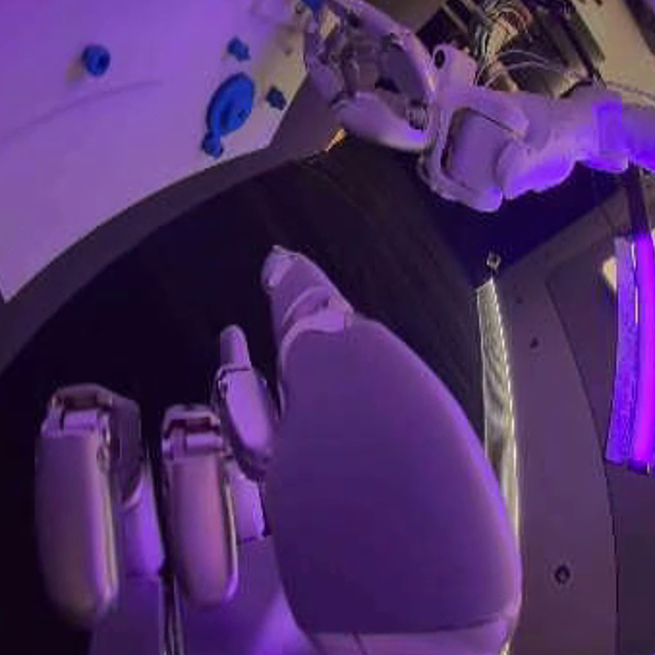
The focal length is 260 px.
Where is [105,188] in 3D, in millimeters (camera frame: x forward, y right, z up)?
(158, -178, 101)

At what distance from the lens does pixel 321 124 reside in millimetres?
539

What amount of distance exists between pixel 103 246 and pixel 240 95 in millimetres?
187

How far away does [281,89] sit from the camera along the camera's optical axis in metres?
0.301

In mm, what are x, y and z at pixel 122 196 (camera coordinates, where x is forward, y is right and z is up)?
(185, -182, 105)

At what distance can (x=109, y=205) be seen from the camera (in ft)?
0.573

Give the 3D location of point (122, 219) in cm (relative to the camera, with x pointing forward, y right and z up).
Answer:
(21.4, -20.8, 10.0)

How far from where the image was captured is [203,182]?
0.322 m

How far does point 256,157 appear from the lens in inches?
15.91

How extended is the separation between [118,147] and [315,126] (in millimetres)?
463

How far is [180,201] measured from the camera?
0.301 meters

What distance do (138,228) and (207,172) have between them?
0.113 m

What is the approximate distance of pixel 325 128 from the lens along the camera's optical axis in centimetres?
58.1

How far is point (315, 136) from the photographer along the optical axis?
0.570m

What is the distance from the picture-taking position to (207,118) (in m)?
0.221
